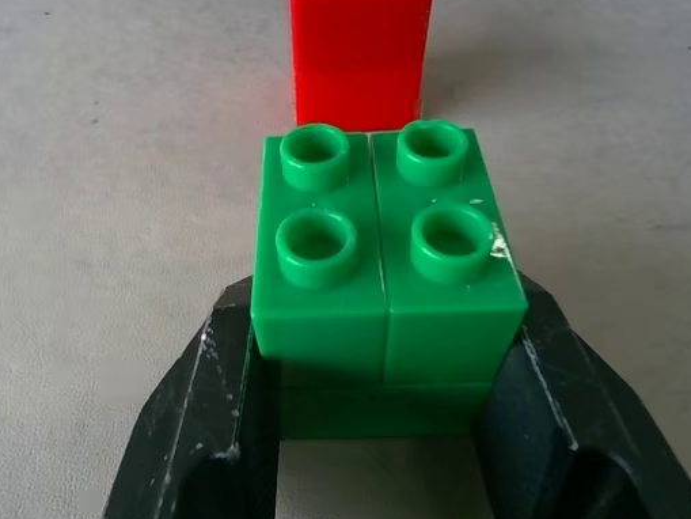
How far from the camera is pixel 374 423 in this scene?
3.26 inches

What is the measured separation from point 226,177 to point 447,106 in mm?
65

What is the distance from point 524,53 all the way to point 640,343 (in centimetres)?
10.5

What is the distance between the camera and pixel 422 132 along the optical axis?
82mm

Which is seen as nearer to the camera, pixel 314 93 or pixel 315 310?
pixel 315 310

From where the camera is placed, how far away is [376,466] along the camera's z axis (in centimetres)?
7.9

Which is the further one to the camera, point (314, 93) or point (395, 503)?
point (314, 93)

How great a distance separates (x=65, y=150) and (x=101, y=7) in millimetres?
83

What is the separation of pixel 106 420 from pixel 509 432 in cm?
6.4

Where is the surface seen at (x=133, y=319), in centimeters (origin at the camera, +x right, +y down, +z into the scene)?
(-4.1, 1.2, 10.2)

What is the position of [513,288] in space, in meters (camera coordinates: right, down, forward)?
(0.021, 0.004, 0.067)

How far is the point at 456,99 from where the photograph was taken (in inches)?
5.96

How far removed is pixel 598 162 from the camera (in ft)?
0.441

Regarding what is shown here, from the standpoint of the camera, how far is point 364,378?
7.5cm

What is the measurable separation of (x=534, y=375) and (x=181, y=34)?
16.2cm

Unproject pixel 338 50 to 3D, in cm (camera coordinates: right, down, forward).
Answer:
(-0.2, -4.8, 12.4)

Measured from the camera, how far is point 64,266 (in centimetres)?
11.1

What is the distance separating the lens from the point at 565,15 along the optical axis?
184 millimetres

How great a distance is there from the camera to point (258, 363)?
2.75 inches

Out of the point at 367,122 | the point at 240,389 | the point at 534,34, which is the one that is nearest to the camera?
the point at 240,389

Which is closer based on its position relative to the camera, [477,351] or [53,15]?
[477,351]

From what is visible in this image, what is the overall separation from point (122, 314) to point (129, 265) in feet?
0.042

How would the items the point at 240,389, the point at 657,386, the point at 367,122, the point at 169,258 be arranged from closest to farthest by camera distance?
the point at 240,389 → the point at 657,386 → the point at 169,258 → the point at 367,122
